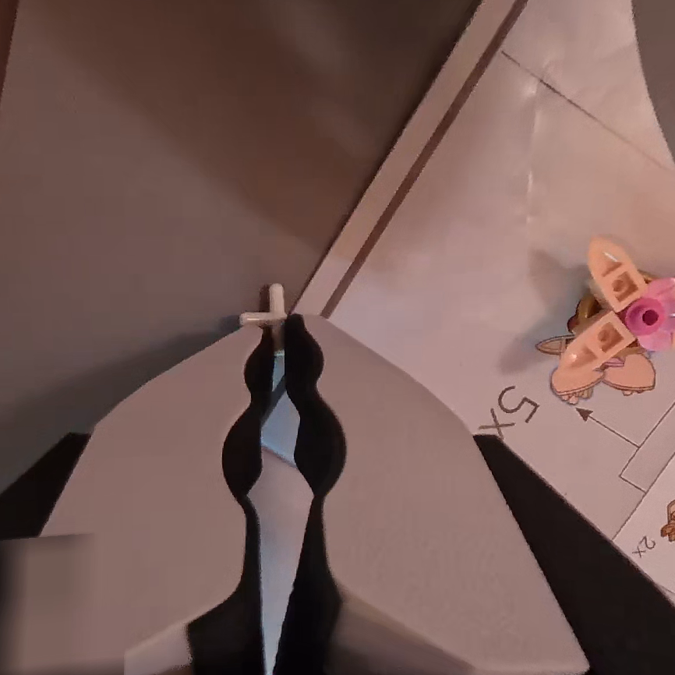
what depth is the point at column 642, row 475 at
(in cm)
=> Around 15.8 cm
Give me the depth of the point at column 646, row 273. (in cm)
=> Around 14.5 cm
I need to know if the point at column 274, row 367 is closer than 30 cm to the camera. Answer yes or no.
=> Yes
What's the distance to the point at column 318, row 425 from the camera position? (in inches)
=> Around 3.9 in
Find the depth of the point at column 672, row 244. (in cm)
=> Around 15.0 cm
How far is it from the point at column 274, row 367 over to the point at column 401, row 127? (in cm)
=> Around 5.9 cm
